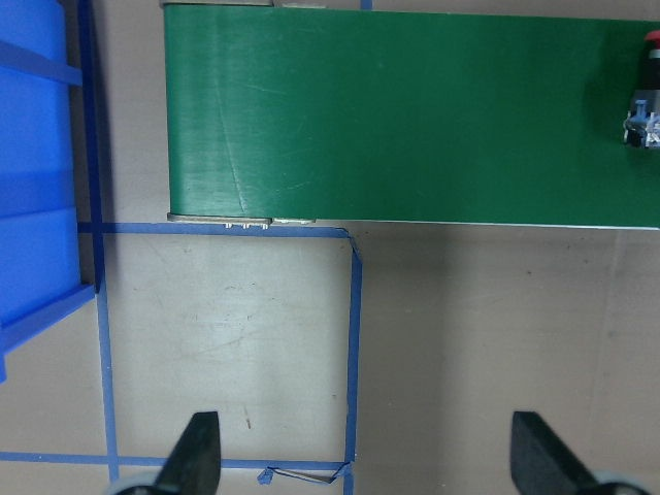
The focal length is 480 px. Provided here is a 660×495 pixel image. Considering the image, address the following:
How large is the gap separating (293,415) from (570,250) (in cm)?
30.9

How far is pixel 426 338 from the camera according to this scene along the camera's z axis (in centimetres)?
46.0

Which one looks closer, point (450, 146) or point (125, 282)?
point (450, 146)

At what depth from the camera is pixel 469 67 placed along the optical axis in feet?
1.138

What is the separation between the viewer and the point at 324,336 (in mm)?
460

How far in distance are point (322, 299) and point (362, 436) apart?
0.148 m

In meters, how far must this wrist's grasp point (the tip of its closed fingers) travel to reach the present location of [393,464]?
0.366

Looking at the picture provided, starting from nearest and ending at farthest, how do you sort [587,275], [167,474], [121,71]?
1. [167,474]
2. [121,71]
3. [587,275]

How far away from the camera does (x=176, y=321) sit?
0.458 meters

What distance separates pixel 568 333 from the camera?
458mm

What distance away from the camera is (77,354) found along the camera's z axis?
46.4 cm

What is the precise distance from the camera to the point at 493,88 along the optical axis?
1.148 feet

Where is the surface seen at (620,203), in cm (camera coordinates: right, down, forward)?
(22.0, -3.5, 36.5)

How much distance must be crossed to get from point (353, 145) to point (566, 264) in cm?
23.9

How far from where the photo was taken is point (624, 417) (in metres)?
0.475

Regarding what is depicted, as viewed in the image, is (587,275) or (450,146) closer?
(450,146)

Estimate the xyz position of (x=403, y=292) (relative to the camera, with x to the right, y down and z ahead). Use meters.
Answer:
(0.067, 0.040, 0.451)

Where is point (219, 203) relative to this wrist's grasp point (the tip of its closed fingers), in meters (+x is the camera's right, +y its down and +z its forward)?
(-0.099, -0.092, 0.205)

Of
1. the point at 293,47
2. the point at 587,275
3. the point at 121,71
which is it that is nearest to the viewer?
the point at 293,47

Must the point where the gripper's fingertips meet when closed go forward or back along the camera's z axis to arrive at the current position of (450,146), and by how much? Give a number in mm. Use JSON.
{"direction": "forward", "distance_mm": 198}

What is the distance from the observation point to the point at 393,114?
35.4 cm

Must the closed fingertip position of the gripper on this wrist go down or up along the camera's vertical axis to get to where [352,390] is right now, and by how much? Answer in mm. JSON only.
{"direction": "down", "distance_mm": 81}

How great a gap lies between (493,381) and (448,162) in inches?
9.18

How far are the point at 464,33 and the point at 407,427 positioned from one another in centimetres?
35.9

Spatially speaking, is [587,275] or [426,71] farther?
[587,275]

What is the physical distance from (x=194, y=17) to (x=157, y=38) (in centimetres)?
8.8

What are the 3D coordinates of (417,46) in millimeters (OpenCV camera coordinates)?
(61, -146, 344)
